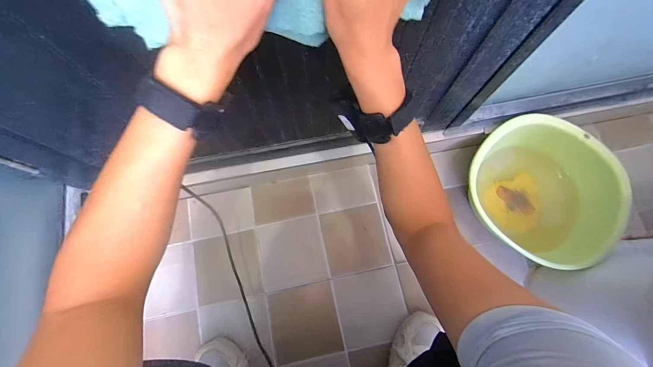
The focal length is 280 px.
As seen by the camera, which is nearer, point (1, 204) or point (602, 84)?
point (1, 204)

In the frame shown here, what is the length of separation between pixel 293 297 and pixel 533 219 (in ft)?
2.102

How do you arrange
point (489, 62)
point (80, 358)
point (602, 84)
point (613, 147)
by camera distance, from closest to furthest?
point (80, 358), point (489, 62), point (602, 84), point (613, 147)

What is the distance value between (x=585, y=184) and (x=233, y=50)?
0.683 metres

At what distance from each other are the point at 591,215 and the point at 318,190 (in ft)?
1.812

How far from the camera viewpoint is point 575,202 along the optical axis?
1.868ft

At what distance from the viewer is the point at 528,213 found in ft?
2.113

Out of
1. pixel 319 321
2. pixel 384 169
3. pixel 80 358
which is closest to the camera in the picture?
pixel 80 358

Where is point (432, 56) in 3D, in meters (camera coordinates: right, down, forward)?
(0.144, -0.173, 0.385)

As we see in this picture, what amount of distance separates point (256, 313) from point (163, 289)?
0.206 metres

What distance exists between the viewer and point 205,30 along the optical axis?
0.686 feet

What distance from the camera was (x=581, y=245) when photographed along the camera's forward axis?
21.96 inches

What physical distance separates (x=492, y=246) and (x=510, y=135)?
0.805 ft

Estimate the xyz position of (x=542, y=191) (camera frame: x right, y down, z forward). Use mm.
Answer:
(471, 18, 616)

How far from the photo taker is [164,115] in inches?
8.52

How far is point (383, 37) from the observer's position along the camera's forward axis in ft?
0.812

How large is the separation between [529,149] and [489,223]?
21.2cm

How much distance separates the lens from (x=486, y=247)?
2.083 ft

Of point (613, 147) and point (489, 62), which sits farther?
point (613, 147)

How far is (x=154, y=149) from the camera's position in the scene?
222 millimetres

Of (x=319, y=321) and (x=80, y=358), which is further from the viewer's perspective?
(x=319, y=321)

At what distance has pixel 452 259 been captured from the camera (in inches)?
11.68

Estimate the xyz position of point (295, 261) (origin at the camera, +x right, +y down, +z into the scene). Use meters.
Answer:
(-0.071, 0.179, 0.648)
